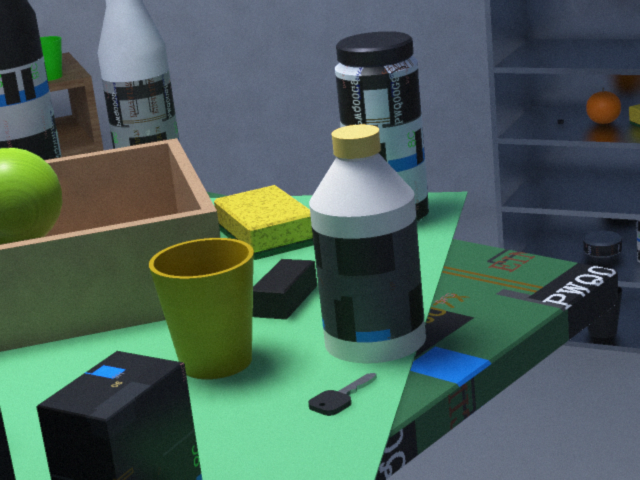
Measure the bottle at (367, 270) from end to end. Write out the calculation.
Real size ~ 15.3 cm
Edges: (355, 125), (376, 362)
Apparent size = sqrt((376 - 355)**2 + (362 - 125)**2) = 238 px
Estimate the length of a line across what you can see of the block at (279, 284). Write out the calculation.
Real size ~ 3.2 cm
Edges: (268, 273), (299, 304)
Apparent size = sqrt((299 - 268)**2 + (304 - 273)**2) = 44 px
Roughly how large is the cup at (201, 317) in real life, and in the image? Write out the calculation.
Real size ~ 9.3 cm
Edges: (201, 239), (201, 378)
Apparent size = 378 - 239 = 139 px
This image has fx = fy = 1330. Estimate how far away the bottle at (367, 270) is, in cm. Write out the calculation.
Depth = focal length * real size / apparent size = 1330 * 15.3 / 238 = 85.5 cm
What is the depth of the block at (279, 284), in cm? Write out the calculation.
Depth = focal length * real size / apparent size = 1330 * 3.2 / 44 = 96.7 cm
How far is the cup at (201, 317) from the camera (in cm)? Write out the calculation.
Depth = focal length * real size / apparent size = 1330 * 9.3 / 139 = 89.0 cm
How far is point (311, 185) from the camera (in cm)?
354.8
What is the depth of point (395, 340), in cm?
85.3
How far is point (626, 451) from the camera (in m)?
2.511
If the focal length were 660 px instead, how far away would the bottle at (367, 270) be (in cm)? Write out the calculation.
Depth = focal length * real size / apparent size = 660 * 15.3 / 238 = 42.4 cm
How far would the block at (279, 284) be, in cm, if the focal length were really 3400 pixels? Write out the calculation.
Depth = focal length * real size / apparent size = 3400 * 3.2 / 44 = 247.3 cm
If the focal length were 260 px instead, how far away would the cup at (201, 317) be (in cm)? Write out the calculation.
Depth = focal length * real size / apparent size = 260 * 9.3 / 139 = 17.4 cm
